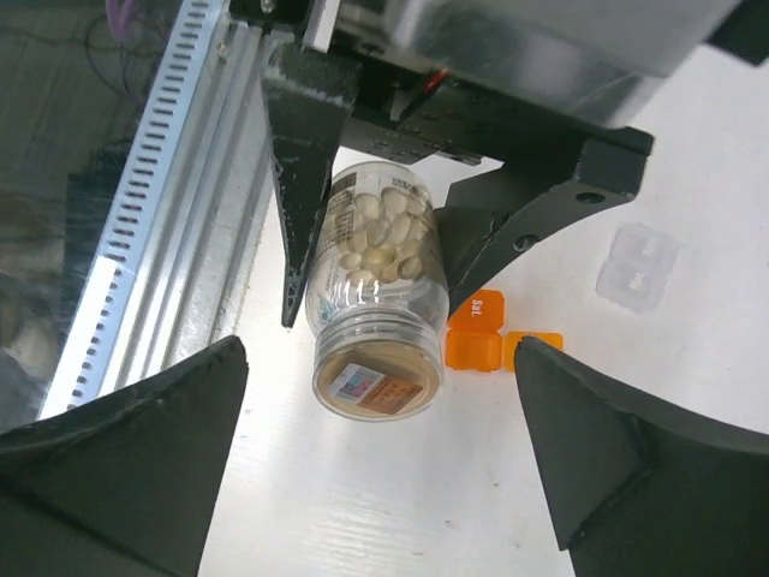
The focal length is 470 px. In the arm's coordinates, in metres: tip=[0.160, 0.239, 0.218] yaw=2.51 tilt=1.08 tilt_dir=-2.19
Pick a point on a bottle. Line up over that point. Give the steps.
Bottle: at (377, 295)
Where the gripper would land: (381, 347)
Gap right in the image ≈ -0.002 m
Gap up in the image ≈ 0.016 m
Image right, in the arm's axes = (cos(yaw), sin(yaw)) = (cos(2.51), sin(2.51)) = (-0.807, 0.590)
Image up, in the arm's axes = (-sin(yaw), cos(yaw)) = (-0.590, -0.807)
Move = gap right · image right + gap up · image up = -0.002 · (-0.807, 0.590) + 0.016 · (-0.590, -0.807) = (-0.008, -0.014) m
Target = tip + move = (0.160, 0.239) + (-0.008, -0.014) = (0.152, 0.225) m
Length of the move = √((-0.008)² + (-0.014)²) = 0.016 m
Lined up before the move (within 0.02 m)? 0.016 < 0.02, so yes
